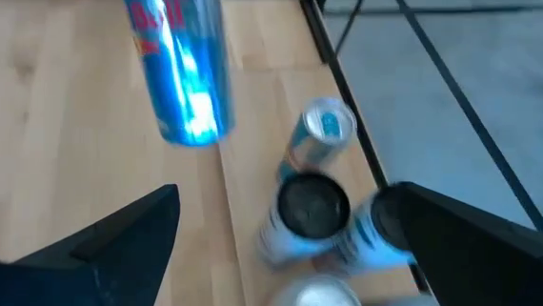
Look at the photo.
Q1. What's the distance to the point at 110,163 from the camera position? Answer in a sentence.
A1. From the lens, the point at 110,163 is about 41.6 centimetres away.

Q2. How far from the point at 537,193 is the point at 441,178? Answer in a sentence.
A2. Measured point to point, the point at 441,178 and the point at 537,193 are 47.9 centimetres apart.

Q3. How far is the point at 87,127 from me, looking through this camera? Answer in a sentence.
A3. Seen from the camera, the point at 87,127 lies at a depth of 43.5 centimetres.

Q4. Out of the point at 265,74 and the point at 169,51, which one is the farther away? Answer in a sentence.
A4. When the point at 265,74 and the point at 169,51 are compared by camera distance, the farther is the point at 265,74.

